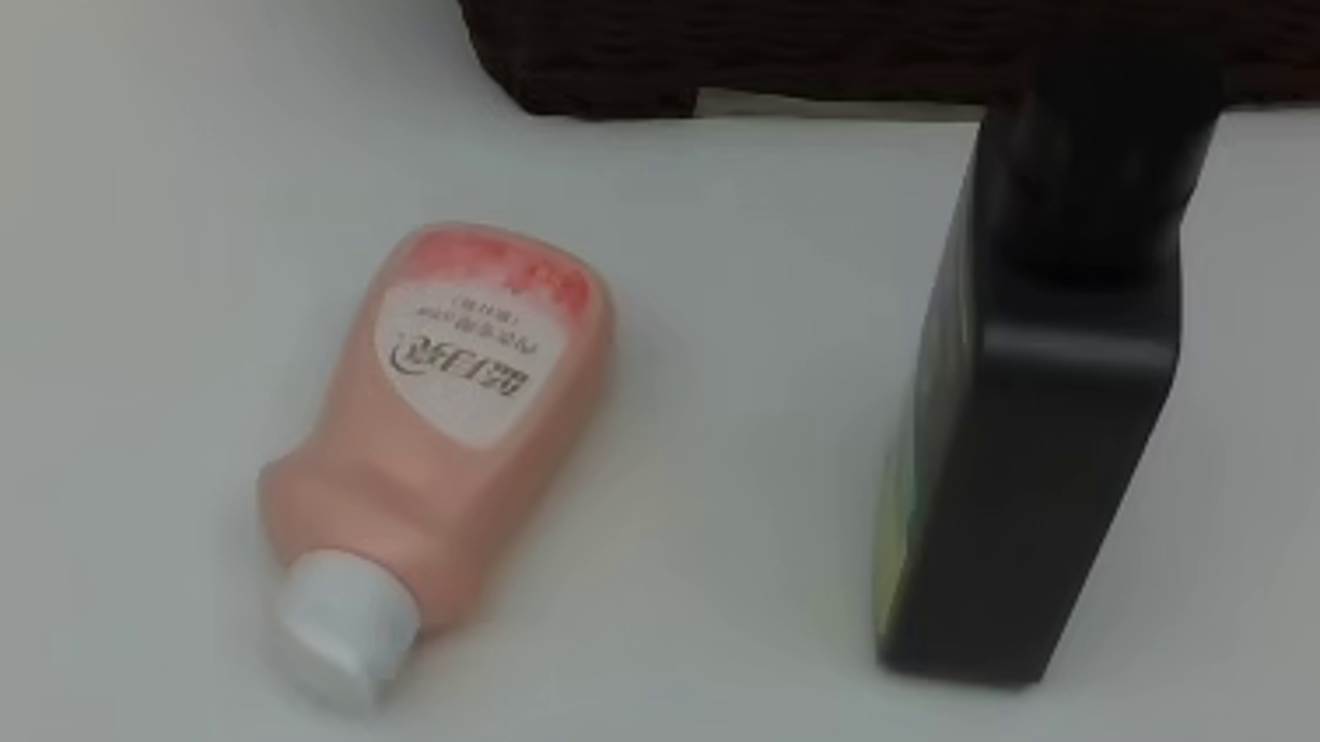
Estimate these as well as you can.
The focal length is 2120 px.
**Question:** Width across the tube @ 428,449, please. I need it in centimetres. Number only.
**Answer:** 5

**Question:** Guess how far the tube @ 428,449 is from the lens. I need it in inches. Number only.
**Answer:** 17

